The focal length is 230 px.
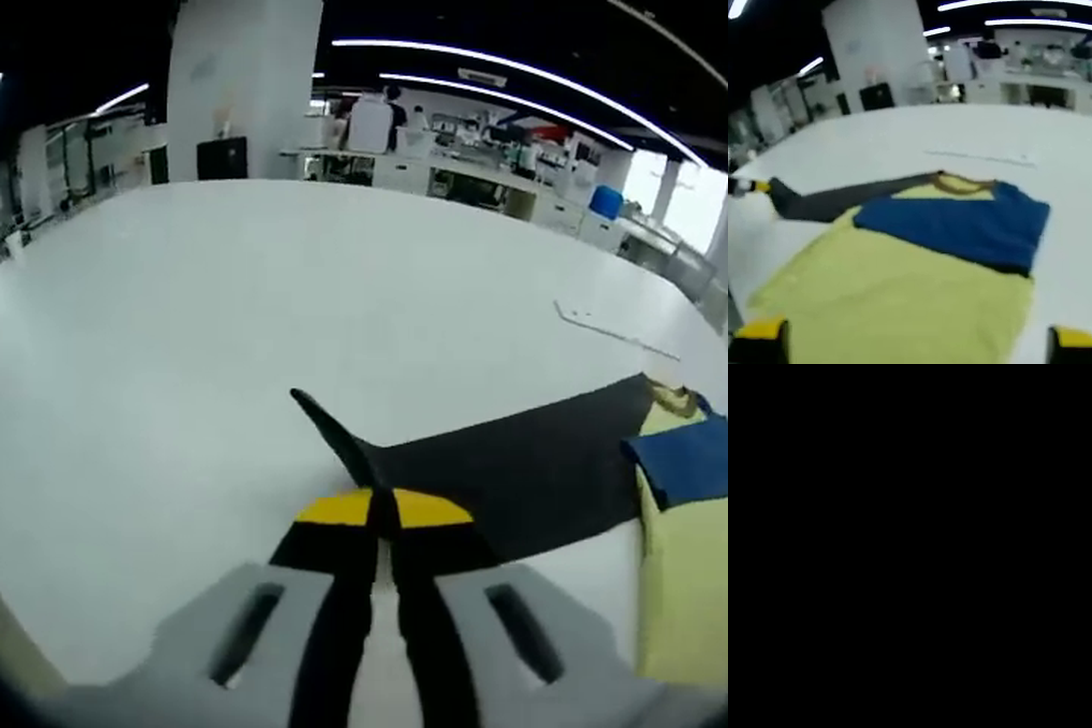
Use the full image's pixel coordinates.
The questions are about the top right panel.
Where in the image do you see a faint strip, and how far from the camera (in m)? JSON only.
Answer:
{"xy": [980, 156], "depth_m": 0.522}

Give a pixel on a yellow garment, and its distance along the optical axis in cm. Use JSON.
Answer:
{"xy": [904, 298], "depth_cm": 23.6}

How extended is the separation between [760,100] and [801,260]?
6178 millimetres

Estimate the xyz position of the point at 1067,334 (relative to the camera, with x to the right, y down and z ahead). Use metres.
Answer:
(0.073, 0.065, 0.065)

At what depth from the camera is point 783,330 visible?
0.078 m

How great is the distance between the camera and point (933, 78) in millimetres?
2549

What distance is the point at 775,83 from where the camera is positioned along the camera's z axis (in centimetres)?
487.2

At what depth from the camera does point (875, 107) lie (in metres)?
2.769

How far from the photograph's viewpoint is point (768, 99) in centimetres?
483.7

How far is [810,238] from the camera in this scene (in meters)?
0.383

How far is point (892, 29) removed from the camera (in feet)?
8.294

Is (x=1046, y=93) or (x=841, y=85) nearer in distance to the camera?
(x=1046, y=93)

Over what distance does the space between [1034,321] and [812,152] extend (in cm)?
99.3

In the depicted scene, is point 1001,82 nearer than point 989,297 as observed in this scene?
No

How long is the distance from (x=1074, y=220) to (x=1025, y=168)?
17.9 cm

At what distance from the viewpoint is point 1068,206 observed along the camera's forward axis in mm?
304

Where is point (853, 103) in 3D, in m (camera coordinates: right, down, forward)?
(-0.836, -1.195, 3.160)

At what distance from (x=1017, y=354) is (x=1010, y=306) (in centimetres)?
5.4

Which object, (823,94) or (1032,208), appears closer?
(1032,208)
